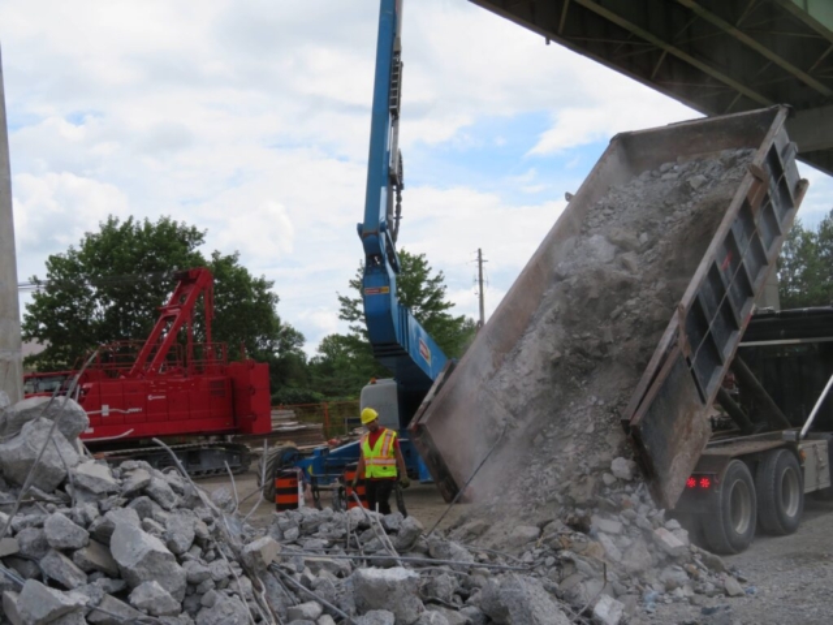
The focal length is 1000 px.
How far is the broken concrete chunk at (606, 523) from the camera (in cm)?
778.9
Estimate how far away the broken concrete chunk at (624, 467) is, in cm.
809.4
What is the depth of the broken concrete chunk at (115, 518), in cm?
510.9
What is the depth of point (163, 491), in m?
5.734
